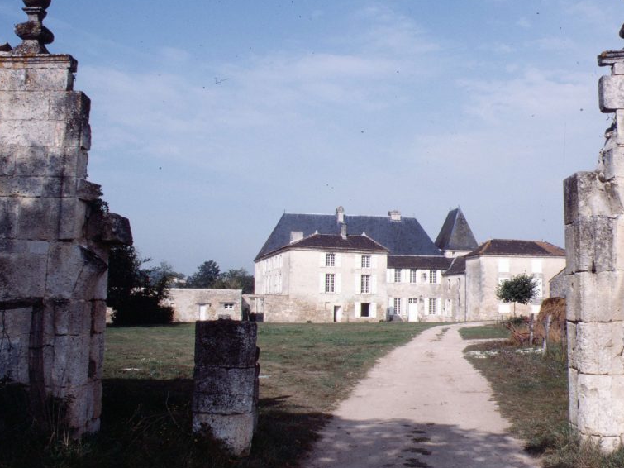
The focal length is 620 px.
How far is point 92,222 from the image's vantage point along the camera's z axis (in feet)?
21.0

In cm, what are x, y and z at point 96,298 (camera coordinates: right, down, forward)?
(-221, 66, 650)

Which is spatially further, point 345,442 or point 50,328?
point 345,442

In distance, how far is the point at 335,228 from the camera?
5506 cm

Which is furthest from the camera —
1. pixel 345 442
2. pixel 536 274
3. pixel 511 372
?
pixel 536 274

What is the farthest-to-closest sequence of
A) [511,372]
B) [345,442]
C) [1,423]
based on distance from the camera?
1. [511,372]
2. [345,442]
3. [1,423]

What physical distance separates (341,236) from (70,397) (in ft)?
139

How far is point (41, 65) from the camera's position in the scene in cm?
629

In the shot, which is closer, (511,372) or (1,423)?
(1,423)

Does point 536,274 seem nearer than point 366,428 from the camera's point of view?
No

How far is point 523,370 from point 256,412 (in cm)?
829

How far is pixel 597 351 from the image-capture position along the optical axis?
20.1 ft

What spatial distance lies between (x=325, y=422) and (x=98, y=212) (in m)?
4.13

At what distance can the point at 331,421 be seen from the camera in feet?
28.1

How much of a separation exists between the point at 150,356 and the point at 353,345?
8052 mm

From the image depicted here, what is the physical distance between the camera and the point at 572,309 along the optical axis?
6.44 m

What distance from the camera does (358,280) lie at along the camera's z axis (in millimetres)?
46138

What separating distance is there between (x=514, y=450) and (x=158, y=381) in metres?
6.34

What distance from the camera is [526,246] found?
45.3m

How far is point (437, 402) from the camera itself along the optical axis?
10.2 meters

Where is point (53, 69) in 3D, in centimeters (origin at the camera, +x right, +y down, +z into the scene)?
(-256, -163, 629)

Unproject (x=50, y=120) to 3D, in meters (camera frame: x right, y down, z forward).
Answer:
(-2.58, -1.12, 6.26)

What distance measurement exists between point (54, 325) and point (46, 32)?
115 inches
